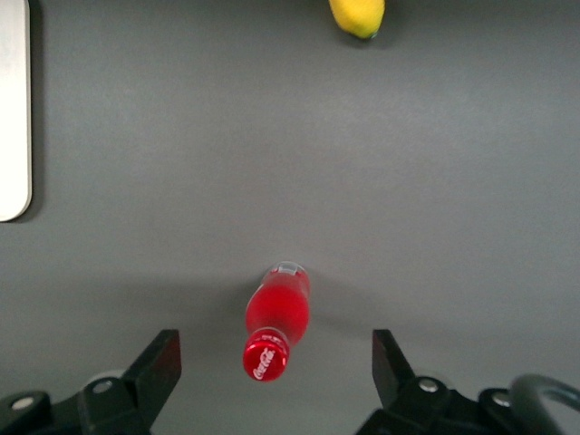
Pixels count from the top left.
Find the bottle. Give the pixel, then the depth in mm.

(275, 319), 235 mm

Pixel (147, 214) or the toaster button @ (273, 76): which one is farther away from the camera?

I don't see the toaster button anywhere in the frame.

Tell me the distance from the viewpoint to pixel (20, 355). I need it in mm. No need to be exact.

406 mm.

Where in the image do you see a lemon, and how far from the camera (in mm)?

(357, 15), 334 mm

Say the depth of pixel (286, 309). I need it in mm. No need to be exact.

Somewhere near 249 mm.

